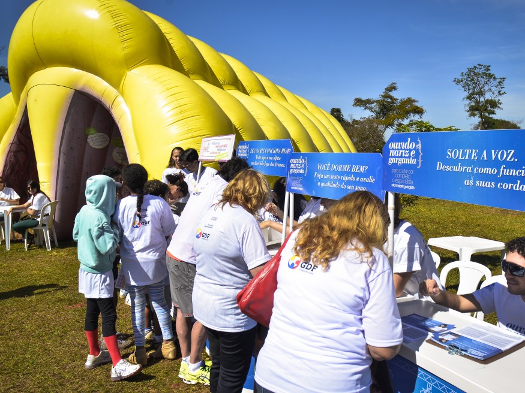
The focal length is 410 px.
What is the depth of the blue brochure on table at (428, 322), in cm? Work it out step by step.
Opposite edges: (402, 316), (448, 330)
Real size ≈ 25.2 cm
Apparent size = √((448 - 402)² + (330 - 316)²) = 48 px
Depth = focal length × real size / apparent size = 410 × 25.2 / 48 = 215.2 cm
